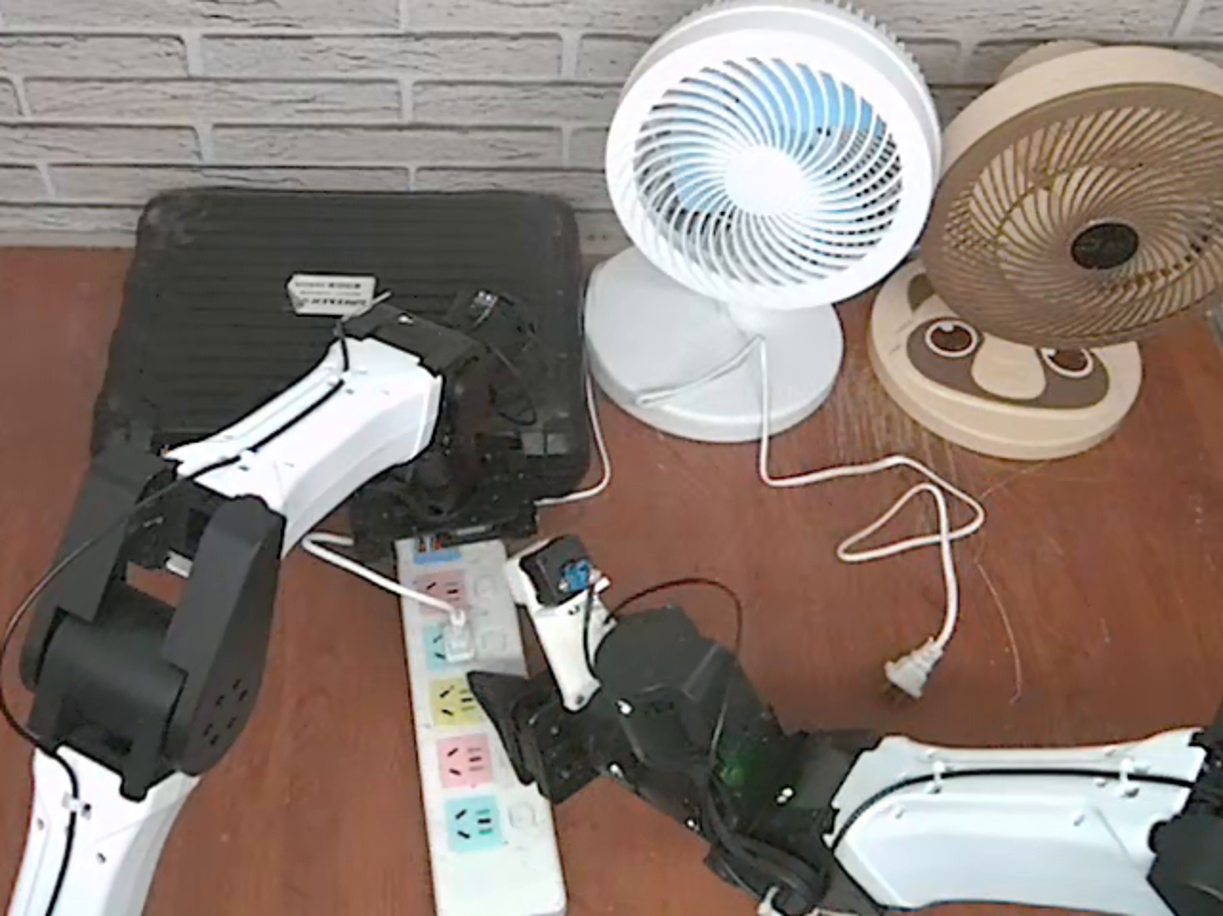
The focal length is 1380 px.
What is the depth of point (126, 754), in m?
0.600
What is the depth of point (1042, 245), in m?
0.949
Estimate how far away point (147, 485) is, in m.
0.601
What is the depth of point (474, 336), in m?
0.861
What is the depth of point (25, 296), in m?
1.205
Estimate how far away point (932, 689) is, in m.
0.950
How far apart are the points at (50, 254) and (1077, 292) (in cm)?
85.0
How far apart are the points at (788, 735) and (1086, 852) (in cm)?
20.5
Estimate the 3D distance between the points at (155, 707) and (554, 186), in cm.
73.5
